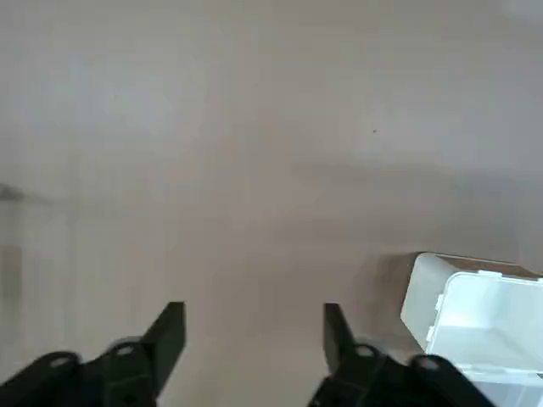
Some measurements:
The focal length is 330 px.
measured distance the surface at [120, 346] to the surface at [261, 347] (mm): 515
the surface at [120, 346] depth from viewpoint (mm): 105
the surface at [327, 109] z distance from camera (mm): 497
